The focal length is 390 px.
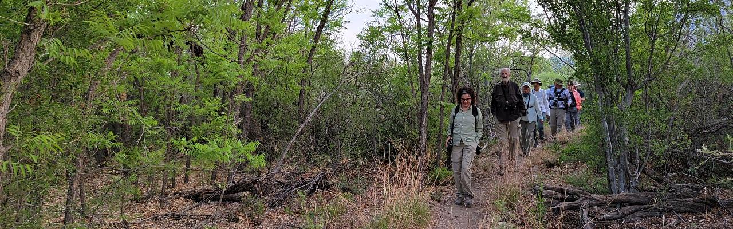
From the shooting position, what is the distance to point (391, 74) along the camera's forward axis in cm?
798

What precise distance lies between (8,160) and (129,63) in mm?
1633

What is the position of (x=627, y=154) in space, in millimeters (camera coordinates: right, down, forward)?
(2975, 453, 4465)

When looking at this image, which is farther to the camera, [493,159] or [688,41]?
[493,159]

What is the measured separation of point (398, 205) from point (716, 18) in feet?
17.8

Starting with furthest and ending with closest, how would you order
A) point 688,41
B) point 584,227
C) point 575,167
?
point 575,167 → point 688,41 → point 584,227

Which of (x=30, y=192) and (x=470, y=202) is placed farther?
(x=470, y=202)

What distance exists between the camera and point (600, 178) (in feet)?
17.6

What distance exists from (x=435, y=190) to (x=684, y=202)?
9.65 ft

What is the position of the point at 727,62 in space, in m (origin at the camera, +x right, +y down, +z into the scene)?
(4.96, -0.72, 5.39)

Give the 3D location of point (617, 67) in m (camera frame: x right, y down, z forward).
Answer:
(2.74, -0.51, 4.29)

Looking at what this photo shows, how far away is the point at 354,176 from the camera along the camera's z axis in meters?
6.21

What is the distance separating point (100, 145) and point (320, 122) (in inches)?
174

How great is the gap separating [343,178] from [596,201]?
328cm

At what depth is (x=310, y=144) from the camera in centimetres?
761

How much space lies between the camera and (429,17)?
624 centimetres

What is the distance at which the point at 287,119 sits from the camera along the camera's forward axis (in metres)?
8.04

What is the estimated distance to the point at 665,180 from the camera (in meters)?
4.18

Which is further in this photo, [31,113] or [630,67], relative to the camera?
[630,67]

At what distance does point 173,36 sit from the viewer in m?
2.61

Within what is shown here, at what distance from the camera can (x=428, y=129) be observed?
24.0 feet

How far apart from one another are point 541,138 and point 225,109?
23.3ft

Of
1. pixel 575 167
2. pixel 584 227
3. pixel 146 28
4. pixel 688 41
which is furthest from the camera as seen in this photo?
pixel 575 167
